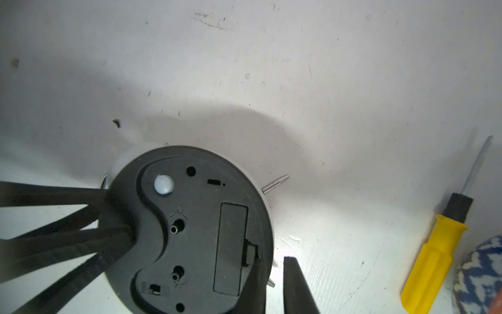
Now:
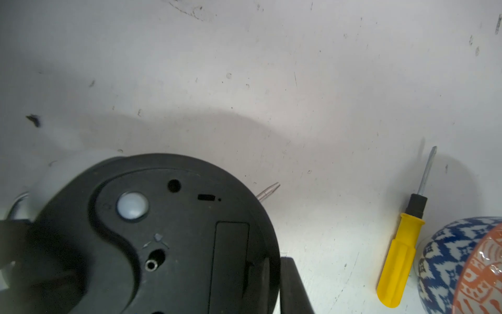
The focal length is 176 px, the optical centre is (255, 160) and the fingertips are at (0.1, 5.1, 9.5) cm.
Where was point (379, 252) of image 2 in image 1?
[406, 254]
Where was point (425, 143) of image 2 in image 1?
[477, 132]
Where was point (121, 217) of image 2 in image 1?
[156, 192]
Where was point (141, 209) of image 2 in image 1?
[168, 187]
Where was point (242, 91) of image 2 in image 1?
[258, 89]
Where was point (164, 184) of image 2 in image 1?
[184, 169]
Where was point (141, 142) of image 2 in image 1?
[180, 137]
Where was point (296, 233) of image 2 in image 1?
[308, 223]
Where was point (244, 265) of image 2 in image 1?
[243, 241]
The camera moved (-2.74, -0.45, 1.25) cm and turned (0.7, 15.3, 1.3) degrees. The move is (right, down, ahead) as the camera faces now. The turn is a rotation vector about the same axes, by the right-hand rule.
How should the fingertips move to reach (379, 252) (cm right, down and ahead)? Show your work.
Same point in image 1: (406, 254)
Lens distortion: small
With the camera's turn undone = (406, 254) rotated by (-0.7, -15.3, -1.3) degrees = (341, 239)
Disparity in x = 341 - 379 = -38 px
Pixels from centre = 341 - 255 = 86 px
Depth = (focal length * move right - pixels from centre * move ahead) / disparity = (176 * (-2.74) - 86 * 1.25) / (-38) = (-482.24 - 107.5) / (-38) = -589.74 / (-38) = 15.5 cm
Right of the camera ~ 10.9 cm
Down from the camera ~ 7.5 cm
Offset = (right, down, depth) - fingertips = (10.9, 7.5, 15.5) - (0.1, 5.1, 9.5) = (10.8, 2.4, 6.0) cm
Would the fingertips close on that exact spot? no
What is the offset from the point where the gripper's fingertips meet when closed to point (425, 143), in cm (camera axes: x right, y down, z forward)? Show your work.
Same point in image 1: (477, 132)
Lens distortion: small
With the camera's turn undone = (477, 132) rotated by (-0.7, -15.3, -1.3) degrees = (384, 137)
Disparity in x = 384 - 425 = -41 px
Pixels from centre = 384 - 255 = 129 px
Depth = (focal length * move right - pixels from centre * move ahead) / disparity = (176 * (-2.74) - 129 * 1.25) / (-41) = (-482.24 - 161.25) / (-41) = -643.49 / (-41) = 15.7 cm
Right of the camera = (x - centre x) * depth / focal length = (425 - 255) * 15.7 / 176 = 15.2 cm
Down from the camera = (y - centre y) * depth / focal length = (143 - 160) * 15.7 / 176 = -1.5 cm
Offset = (right, down, depth) - fingertips = (15.2, -1.5, 15.7) - (0.1, 5.1, 9.5) = (15.1, -6.6, 6.2) cm
Would the fingertips close on that exact spot? no
